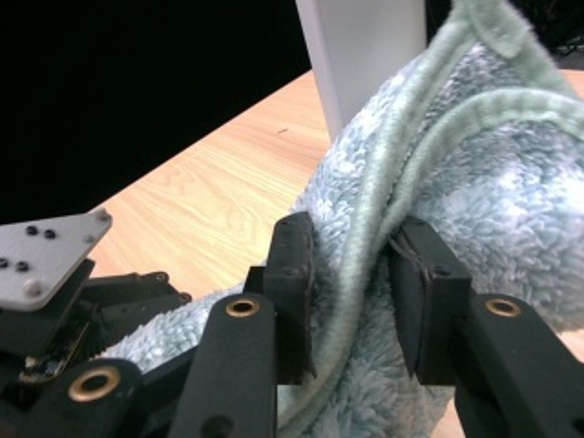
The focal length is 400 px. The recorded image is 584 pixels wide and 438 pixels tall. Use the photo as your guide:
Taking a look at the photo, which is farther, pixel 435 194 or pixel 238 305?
pixel 435 194

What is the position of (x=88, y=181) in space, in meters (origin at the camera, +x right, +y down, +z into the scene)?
(-0.536, -0.099, 1.075)

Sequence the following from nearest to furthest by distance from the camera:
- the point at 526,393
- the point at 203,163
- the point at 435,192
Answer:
the point at 526,393 → the point at 435,192 → the point at 203,163

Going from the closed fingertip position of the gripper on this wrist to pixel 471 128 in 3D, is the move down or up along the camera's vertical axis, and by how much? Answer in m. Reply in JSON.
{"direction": "up", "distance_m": 0.028}

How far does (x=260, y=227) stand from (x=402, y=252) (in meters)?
0.284

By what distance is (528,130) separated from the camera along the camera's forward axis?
0.303ft

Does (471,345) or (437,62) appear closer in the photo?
(471,345)

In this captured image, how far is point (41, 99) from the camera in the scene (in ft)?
3.152

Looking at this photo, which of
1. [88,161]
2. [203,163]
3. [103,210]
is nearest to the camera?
[103,210]

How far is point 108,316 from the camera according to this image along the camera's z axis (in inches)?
8.57

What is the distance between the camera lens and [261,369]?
56mm

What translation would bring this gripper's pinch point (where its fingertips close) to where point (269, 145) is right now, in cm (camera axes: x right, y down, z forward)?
(-4.1, -9.5, 36.4)

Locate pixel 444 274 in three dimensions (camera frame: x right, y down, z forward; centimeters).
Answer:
(2.8, 1.0, 7.2)

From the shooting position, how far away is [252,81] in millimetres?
1348

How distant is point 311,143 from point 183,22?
897mm

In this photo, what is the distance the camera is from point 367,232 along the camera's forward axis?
0.088 metres

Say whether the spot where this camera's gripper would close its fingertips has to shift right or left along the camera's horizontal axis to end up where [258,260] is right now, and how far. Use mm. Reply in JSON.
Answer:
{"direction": "left", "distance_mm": 42}

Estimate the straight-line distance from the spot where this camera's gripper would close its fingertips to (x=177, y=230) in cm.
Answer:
31.4

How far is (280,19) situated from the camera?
136.2 centimetres

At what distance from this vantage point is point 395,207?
0.092 metres

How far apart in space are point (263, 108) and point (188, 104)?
0.731m

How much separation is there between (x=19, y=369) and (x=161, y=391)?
0.155 meters

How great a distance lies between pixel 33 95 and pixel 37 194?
0.234m

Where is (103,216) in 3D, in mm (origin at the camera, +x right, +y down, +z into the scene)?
(-88, -1, 191)

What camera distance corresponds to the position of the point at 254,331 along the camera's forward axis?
2.56 inches

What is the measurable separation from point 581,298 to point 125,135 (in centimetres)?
117.3

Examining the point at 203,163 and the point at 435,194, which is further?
the point at 203,163
